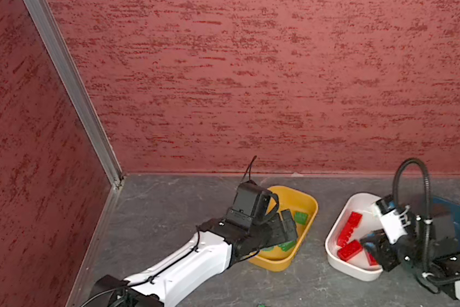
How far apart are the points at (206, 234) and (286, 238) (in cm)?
23.4
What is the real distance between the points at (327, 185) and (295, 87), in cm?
32.8
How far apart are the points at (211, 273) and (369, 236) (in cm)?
41.1
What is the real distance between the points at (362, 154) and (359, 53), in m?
0.33
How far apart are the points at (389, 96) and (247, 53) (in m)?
0.39
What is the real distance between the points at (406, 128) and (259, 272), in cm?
57.4
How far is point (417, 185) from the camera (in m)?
1.23
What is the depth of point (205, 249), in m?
0.61
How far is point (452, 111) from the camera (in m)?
1.08
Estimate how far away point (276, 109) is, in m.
1.08
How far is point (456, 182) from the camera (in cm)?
123.0
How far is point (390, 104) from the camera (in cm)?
106.2
